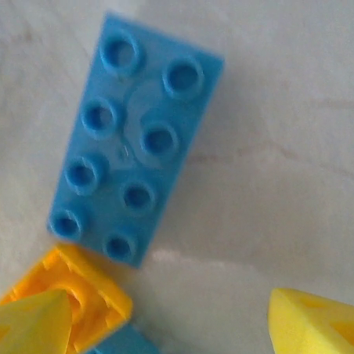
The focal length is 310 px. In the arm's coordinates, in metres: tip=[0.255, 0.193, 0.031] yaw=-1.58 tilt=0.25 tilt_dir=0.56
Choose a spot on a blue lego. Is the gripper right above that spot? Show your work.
Blue lego: pixel (131, 137)
Spot straight below the gripper: (175, 271)
Offset right in the image ≈ -0.007 m
Offset up in the image ≈ 0.051 m
Image right, in the arm's axes = (cos(yaw), sin(yaw)) = (cos(-1.58), sin(-1.58)) = (-0.009, -1.000)
Image up, in the arm's axes = (-sin(yaw), cos(yaw)) = (1.000, -0.009)
Move = offset right × image right + offset up × image up = -0.007 × (-0.009, -1.000) + 0.051 × (1.000, -0.009) = (0.051, 0.007) m
Goal = tip + move = (0.255, 0.193) + (0.051, 0.007) = (0.306, 0.200) m
Distance to move = √(0.051² + 0.007²) = 0.051 m
Lined up (within 0.02 m)? 0.051 ≥ 0.02, so no
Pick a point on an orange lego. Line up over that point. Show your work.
Orange lego: pixel (84, 301)
Spot straight below the gripper: (175, 271)
Offset right in the image ≈ -0.026 m
Offset up in the image ≈ 0.000 m
Image right, in the arm's axes = (cos(yaw), sin(yaw)) = (cos(-1.58), sin(-1.58)) = (-0.009, -1.000)
Image up, in the arm's axes = (-sin(yaw), cos(yaw)) = (1.000, -0.009)
Move = offset right × image right + offset up × image up = -0.026 × (-0.009, -1.000) + 0.000 × (1.000, -0.009) = (0.000, 0.026) m
Goal = tip + move = (0.255, 0.193) + (0.000, 0.026) = (0.255, 0.219) m
Distance to move = √(0.000² + 0.026²) = 0.026 m
Lined up before the move (within 0.02 m)? 0.026 ≥ 0.02, so no
